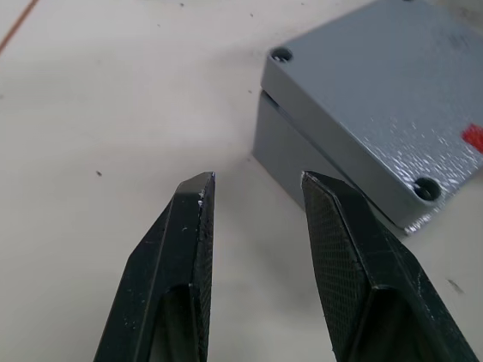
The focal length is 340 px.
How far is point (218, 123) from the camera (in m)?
0.170
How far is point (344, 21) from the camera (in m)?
0.131
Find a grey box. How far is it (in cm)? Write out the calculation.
Pixel: (371, 99)
Endpoints: (264, 72), (469, 128)
Apparent span = √((469 − 264)² + (128 − 72)²) = 213 px
Real span ≈ 7.0 cm
Depth = focal length × real span / apparent span = 340 × 7.0 / 213 = 11.2 cm
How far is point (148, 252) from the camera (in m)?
0.065
